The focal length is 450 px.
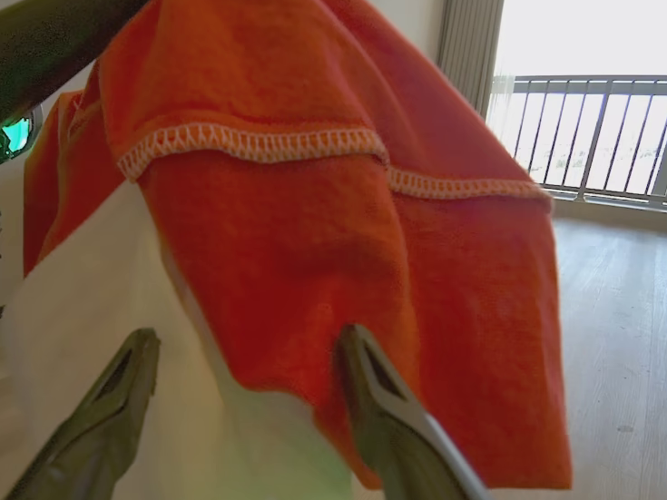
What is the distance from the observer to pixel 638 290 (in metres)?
1.948

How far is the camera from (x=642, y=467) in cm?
95.2

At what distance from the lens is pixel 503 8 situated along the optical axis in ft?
10.014

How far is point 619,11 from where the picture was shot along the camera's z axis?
300.4 cm

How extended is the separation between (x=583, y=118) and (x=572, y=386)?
8.262 feet

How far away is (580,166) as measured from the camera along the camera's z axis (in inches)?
128.99

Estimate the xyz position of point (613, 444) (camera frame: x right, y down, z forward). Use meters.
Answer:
(0.571, 0.402, 1.015)

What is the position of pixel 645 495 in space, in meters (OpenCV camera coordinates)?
(0.554, 0.441, 0.879)

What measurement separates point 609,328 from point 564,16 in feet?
7.823

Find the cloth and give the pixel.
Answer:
[299, 240]

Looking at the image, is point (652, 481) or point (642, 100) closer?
point (652, 481)

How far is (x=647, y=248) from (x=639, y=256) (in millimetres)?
234

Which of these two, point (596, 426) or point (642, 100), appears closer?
point (596, 426)

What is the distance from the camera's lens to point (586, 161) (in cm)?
325.2

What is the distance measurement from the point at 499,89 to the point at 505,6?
493mm

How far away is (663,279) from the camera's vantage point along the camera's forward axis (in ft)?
6.908

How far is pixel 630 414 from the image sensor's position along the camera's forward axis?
1.127 metres
